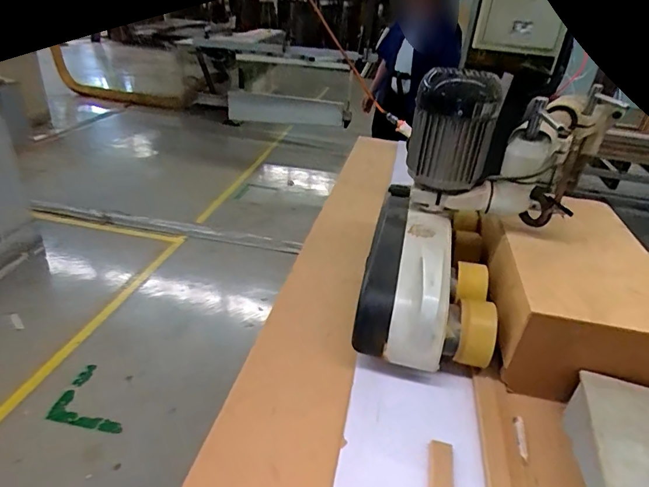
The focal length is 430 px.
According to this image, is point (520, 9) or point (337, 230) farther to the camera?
point (520, 9)

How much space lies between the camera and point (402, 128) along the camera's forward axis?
1313 mm

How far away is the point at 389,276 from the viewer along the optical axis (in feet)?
2.477

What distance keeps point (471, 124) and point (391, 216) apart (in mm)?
229

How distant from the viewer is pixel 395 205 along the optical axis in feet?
2.959

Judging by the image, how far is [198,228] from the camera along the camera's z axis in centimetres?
258.5

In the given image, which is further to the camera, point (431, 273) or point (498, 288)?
point (498, 288)

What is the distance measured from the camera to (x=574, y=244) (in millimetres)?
829

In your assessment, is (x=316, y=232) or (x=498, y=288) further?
(x=316, y=232)

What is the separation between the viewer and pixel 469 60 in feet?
6.373

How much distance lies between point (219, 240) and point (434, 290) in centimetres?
211.1

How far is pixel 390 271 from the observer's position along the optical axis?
759 millimetres

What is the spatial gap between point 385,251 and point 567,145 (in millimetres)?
395

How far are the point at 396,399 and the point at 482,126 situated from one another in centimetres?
51.2

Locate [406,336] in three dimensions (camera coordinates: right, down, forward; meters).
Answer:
(0.131, 0.149, 0.688)

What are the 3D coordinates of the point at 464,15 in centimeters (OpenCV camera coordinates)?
(61.5, -100.2, 188.8)

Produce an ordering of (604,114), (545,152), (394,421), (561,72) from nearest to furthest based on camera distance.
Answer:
1. (394,421)
2. (545,152)
3. (604,114)
4. (561,72)

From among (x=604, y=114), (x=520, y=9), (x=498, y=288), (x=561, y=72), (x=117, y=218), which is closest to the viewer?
(x=498, y=288)

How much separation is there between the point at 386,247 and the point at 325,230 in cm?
44.1

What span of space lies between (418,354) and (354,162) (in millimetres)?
920

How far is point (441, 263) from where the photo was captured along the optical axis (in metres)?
0.760

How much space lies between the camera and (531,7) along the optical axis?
169.5cm

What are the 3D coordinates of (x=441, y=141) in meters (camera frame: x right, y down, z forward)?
(0.221, -0.193, 0.810)
